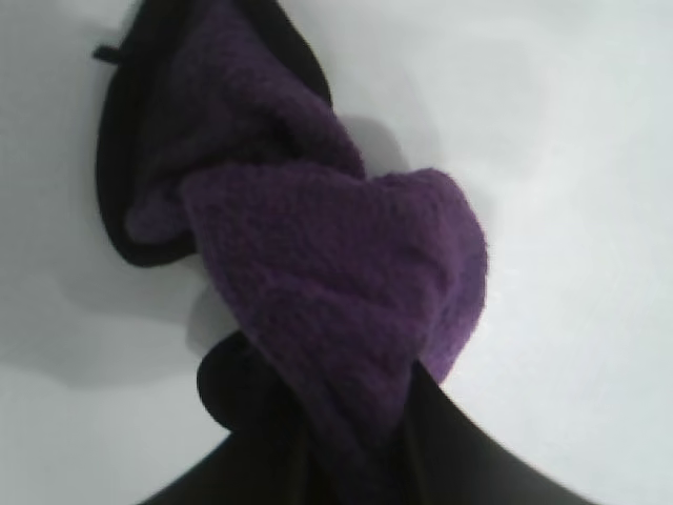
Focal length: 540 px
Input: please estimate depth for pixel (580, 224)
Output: around 0.170 m
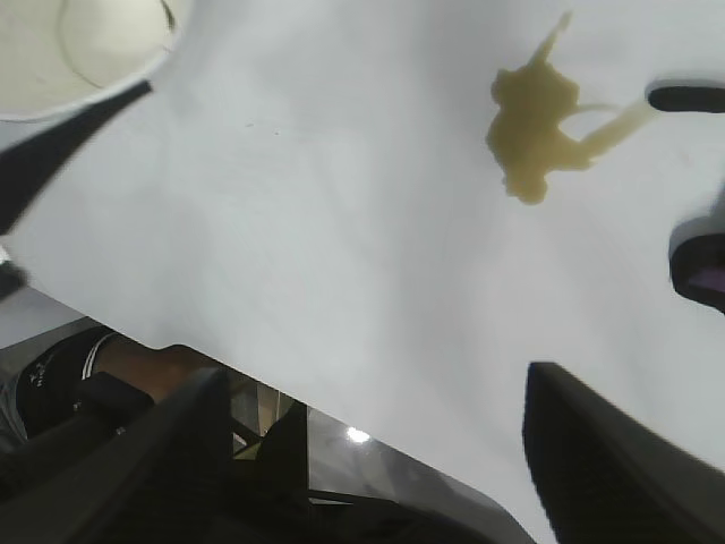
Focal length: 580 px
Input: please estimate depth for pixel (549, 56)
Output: around 0.281 m
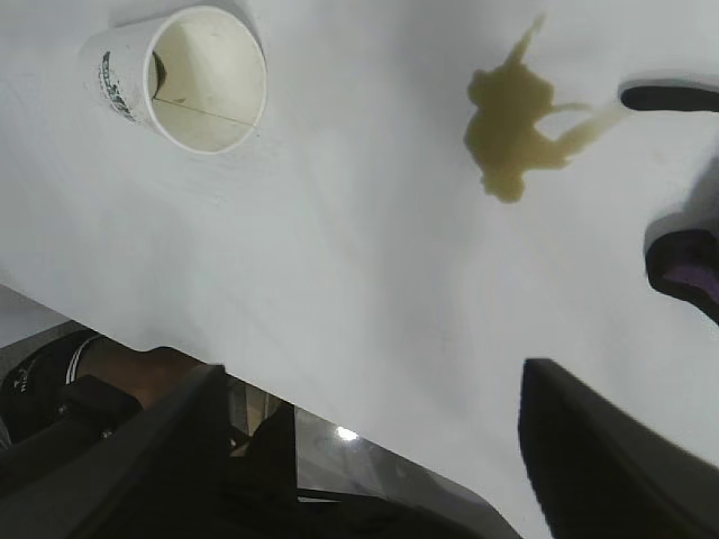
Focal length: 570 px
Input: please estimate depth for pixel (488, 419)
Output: around 0.363 m
